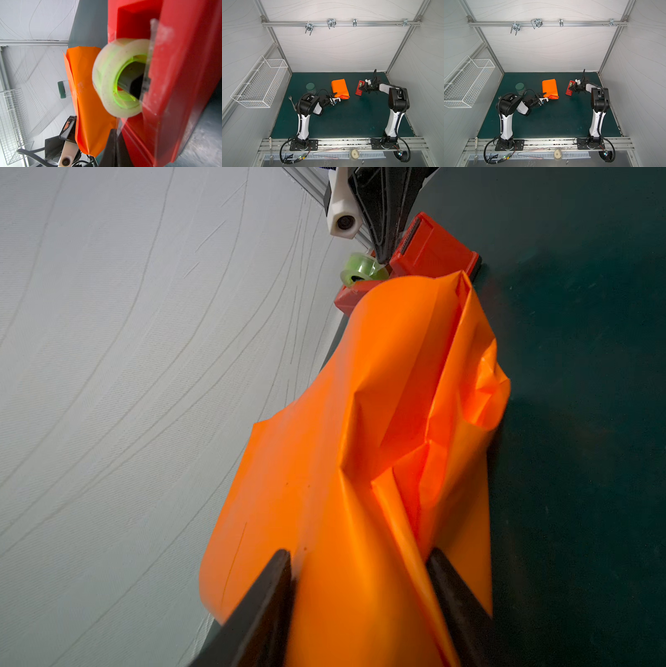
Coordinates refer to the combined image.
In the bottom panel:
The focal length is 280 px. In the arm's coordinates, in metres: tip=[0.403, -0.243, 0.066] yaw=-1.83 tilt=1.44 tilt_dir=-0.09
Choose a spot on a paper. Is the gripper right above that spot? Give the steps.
Paper: pixel (373, 448)
Where the gripper would land: (467, 608)
Error right in the picture ≈ 0.038 m (measured parallel to the ground, though from here the point appears left of the landing spot)
Error up in the picture ≈ 0.010 m
Picture right, in the arm's axes = (cos(yaw), sin(yaw)) = (cos(-1.83), sin(-1.83)) = (-0.256, -0.967)
Picture up, in the arm's axes = (-sin(yaw), cos(yaw)) = (0.967, -0.256)
Move = error right * picture right + error up * picture up = 0.038 * (-0.256, -0.967) + 0.010 * (0.967, -0.256) = (0.000, -0.039) m
Goal = tip + move = (0.403, -0.243) + (0.000, -0.039) = (0.403, -0.282) m
Distance to move = sqrt(0.000^2 + (-0.039)^2) = 0.039 m
Lined up (within 0.02 m)? 0.039 >= 0.02, so no
